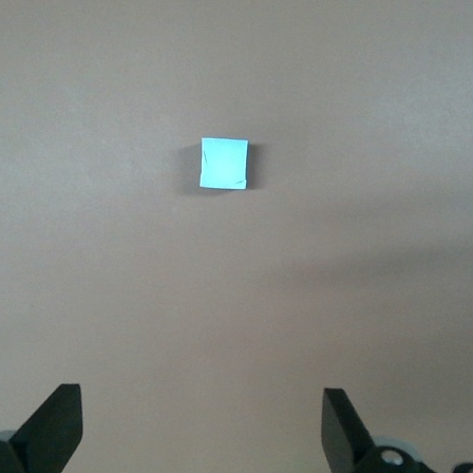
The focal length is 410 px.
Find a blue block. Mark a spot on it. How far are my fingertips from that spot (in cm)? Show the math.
Where the fingertips would meet: at (202, 411), depth ≈ 16.4 cm
Blue block: at (223, 156), depth ≈ 54.1 cm
Ahead = object depth - fingertip depth = 54.1 - 16.4 = 37.7 cm
Right of the fingertips ≈ 0.4 cm
Down from the fingertips ≈ -19.5 cm
Distance = sqrt(ahead^2 + right^2 + down^2) = sqrt(37.7^2 + 0.4^2 + (-19.5)^2) = 42.4 cm
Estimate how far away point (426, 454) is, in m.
0.648
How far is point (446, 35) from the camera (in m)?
0.548
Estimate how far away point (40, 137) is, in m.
0.577
